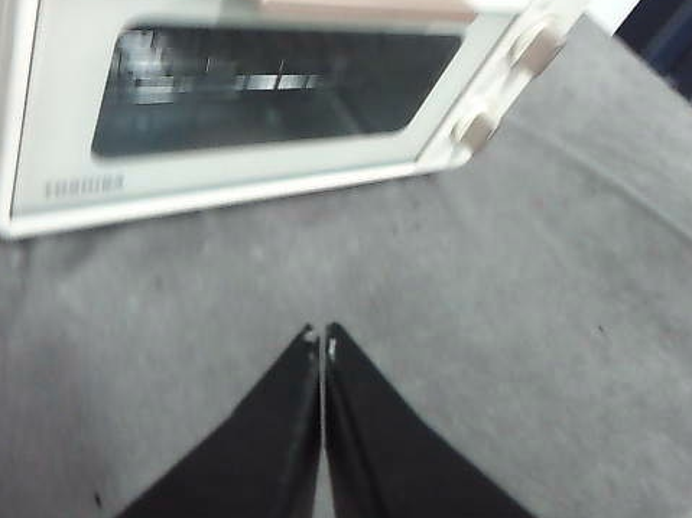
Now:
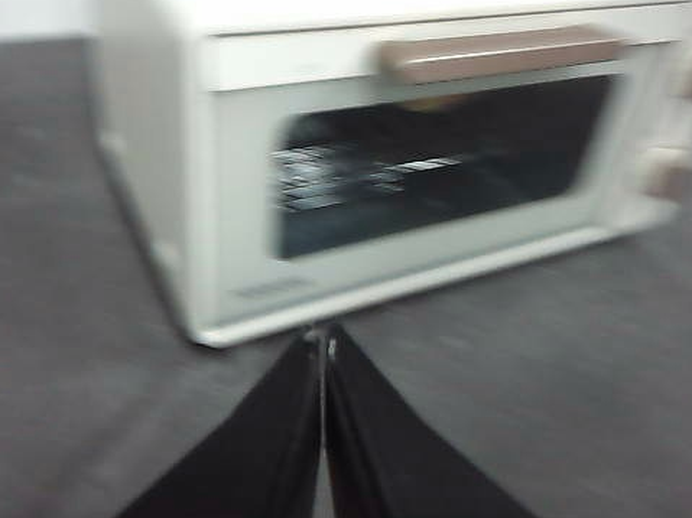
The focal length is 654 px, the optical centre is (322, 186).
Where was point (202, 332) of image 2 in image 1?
[4, 221]
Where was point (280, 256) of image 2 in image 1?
[103, 155]
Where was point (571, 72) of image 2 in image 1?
[427, 29]
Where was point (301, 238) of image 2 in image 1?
[128, 140]
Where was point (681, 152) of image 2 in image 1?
[501, 112]
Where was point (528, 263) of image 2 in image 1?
[348, 185]
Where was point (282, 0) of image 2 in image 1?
out of view
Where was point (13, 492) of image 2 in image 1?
out of view
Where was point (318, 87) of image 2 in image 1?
out of view
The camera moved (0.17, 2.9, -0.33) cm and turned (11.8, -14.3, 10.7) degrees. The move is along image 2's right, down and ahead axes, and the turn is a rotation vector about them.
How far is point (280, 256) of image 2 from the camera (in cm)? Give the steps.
In image 1: (103, 155)
Lens distortion: small
Without the rotation = (103, 155) rotated by (-11.8, 14.3, -10.7) degrees = (282, 314)
Parallax in y = 314 - 256 = 58 px
Pixels from centre = 314 - 186 = 128 px
Depth = (focal length * move down - pixels from centre * move ahead) / parallax = (654 * 2.9 - 128 * (-0.33)) / 58 = (1896.6 - (-42.24)) / 58 = 1938.84 / 58 = 33.4 cm
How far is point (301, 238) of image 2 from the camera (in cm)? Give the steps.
In image 1: (128, 140)
Lens distortion: small
Without the rotation = (128, 140) rotated by (-11.8, 14.3, -10.7) degrees = (303, 295)
Parallax in y = 295 - 238 = 57 px
Pixels from centre = 295 - 186 = 109 px
Depth = (focal length * move down - pixels from centre * move ahead) / parallax = (654 * 2.9 - 109 * (-0.33)) / 57 = (1896.6 - (-35.97)) / 57 = 1932.57 / 57 = 33.9 cm
